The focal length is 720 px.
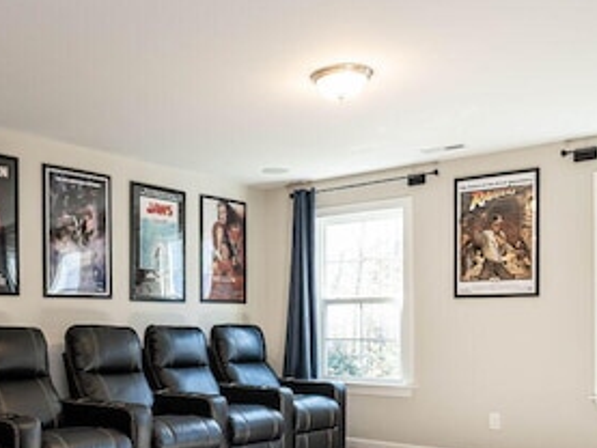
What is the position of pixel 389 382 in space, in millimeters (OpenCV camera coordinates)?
(758, 1379, 6339)

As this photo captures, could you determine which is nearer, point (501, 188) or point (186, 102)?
point (186, 102)

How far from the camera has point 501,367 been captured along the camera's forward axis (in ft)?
19.1

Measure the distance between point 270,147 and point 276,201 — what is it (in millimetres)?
1646

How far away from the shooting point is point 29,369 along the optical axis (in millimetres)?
4293

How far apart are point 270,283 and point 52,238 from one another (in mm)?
2630

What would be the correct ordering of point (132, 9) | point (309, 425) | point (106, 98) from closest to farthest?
point (132, 9)
point (106, 98)
point (309, 425)

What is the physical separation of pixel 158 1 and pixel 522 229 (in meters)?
3.73

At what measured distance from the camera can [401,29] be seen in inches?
138

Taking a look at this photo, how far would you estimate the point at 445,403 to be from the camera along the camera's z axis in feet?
19.8

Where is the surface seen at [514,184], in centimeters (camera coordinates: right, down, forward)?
(160, -28, 593)

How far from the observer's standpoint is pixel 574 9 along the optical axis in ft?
11.2

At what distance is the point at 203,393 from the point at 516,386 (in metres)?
2.39

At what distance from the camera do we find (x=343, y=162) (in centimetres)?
621

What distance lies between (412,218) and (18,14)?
4037 millimetres

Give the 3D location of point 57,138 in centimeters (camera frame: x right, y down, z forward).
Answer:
(-174, -62, 510)

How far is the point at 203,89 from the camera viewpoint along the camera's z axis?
4.19 metres

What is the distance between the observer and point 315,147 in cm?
567

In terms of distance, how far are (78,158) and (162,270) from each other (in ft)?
4.00

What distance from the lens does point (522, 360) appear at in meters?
5.75

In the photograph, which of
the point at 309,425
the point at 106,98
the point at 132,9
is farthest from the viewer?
the point at 309,425

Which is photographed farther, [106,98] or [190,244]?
[190,244]
